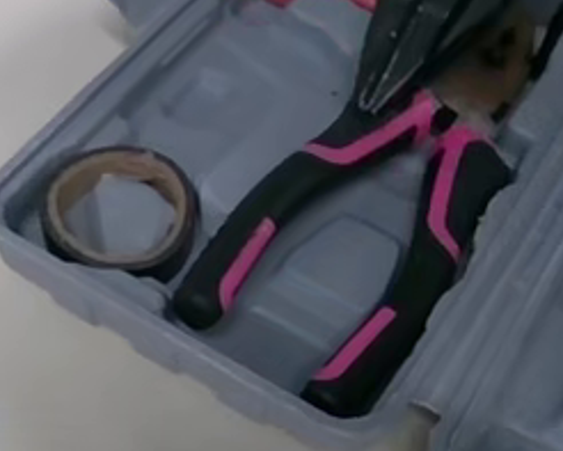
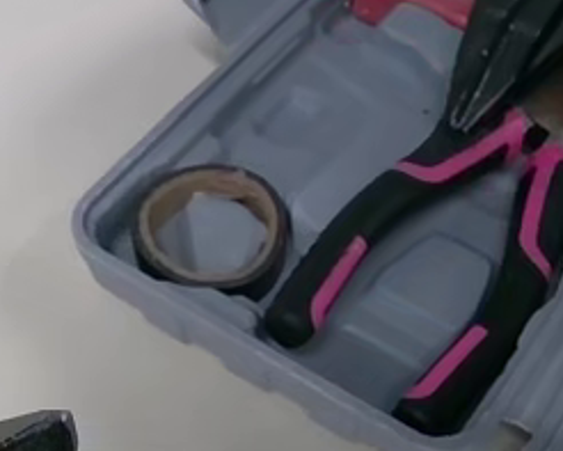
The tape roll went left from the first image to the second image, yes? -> no
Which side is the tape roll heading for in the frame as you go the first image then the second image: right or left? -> right
